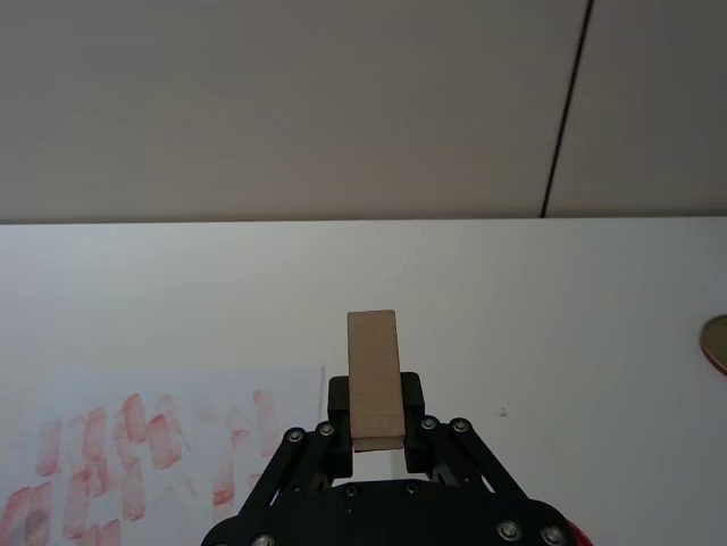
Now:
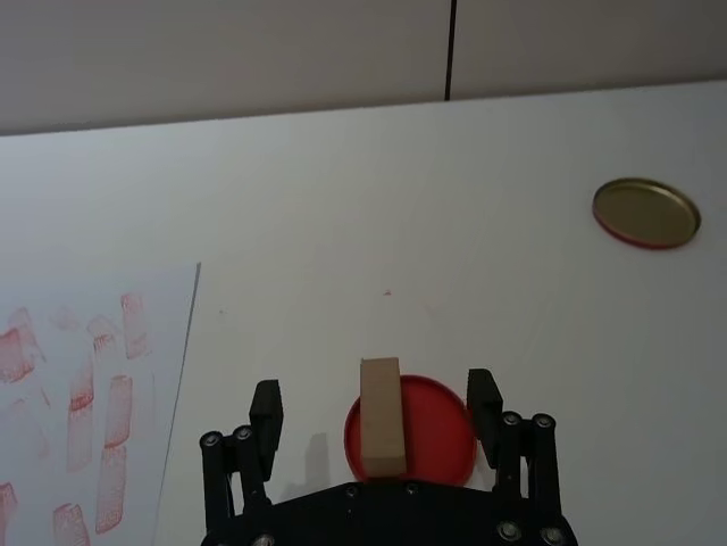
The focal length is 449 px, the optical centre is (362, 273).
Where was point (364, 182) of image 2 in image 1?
[472, 296]
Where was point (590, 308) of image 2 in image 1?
[709, 450]
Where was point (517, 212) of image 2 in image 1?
[623, 338]
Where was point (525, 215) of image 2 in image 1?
[631, 343]
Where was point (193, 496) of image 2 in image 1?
out of view
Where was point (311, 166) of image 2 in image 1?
[421, 276]
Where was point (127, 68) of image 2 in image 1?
[260, 177]
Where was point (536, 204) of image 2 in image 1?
[642, 331]
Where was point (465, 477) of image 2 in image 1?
out of view
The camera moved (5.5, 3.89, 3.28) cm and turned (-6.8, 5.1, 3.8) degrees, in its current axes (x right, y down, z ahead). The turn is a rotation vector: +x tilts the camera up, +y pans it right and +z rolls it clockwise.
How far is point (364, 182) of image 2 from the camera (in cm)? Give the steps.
Match in image 1: (472, 296)
Lens distortion: small
With the camera's turn undone = (472, 296) rotated by (6.8, -5.1, -3.8) degrees = (430, 237)
Shift in x = 430 - 364 = 66 px
Pixels from centre = 430 - 362 = 68 px
Depth = (focal length * move right - pixels from centre * move ahead) / shift = (449 * 5.5 - 68 * 3.28) / 66 = (2469.5 - 223.04) / 66 = 2246.46 / 66 = 34.0 cm
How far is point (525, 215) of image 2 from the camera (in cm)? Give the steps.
Match in image 1: (631, 343)
Lens distortion: small
With the camera's turn undone = (631, 343) rotated by (6.8, -5.1, -3.8) degrees = (579, 272)
Shift in y = 272 - 215 = 57 px
Pixels from centre = 272 - 273 = -1 px
Depth = (focal length * move down - pixels from centre * move ahead) / shift = (449 * 3.89 - (-1) * 3.28) / 57 = (1746.61 - (-3.28)) / 57 = 1749.89 / 57 = 30.7 cm
